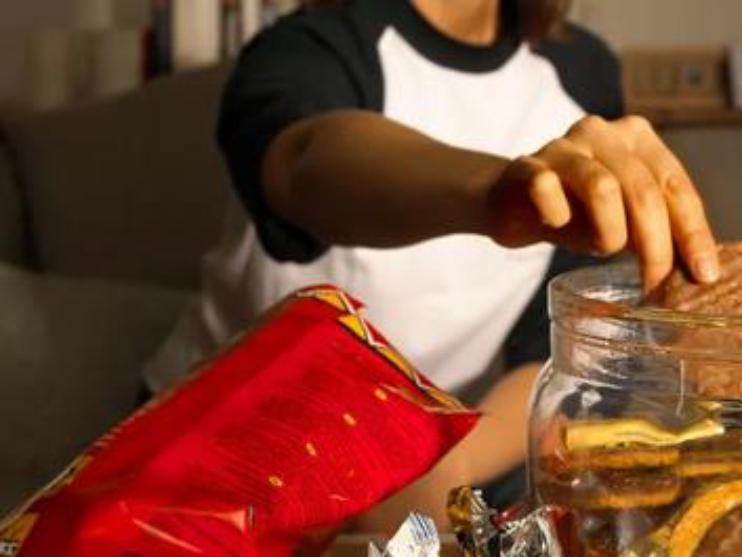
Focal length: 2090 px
[request] Work out how far the black sleeve seen at (291, 97) is from the cookie held in hand seen at (740, 343). Reply in plain English.
[reply] Straight line: 55.6 centimeters.
[request] Which of these two is further from the camera: the cookie held in hand, the black sleeve seen at (291, 97)? Reply in plain English.
[reply] The black sleeve is the farther one.
